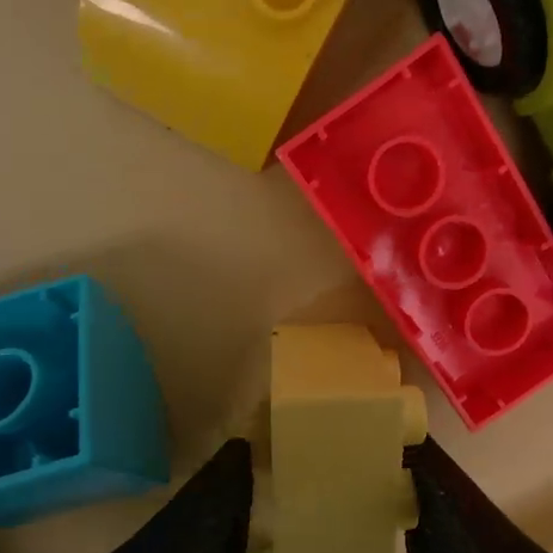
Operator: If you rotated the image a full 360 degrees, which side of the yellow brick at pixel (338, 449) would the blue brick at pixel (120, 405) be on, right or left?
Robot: Left.
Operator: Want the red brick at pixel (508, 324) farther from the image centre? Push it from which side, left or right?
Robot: Left.
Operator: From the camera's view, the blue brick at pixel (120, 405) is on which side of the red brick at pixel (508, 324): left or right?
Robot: Left.
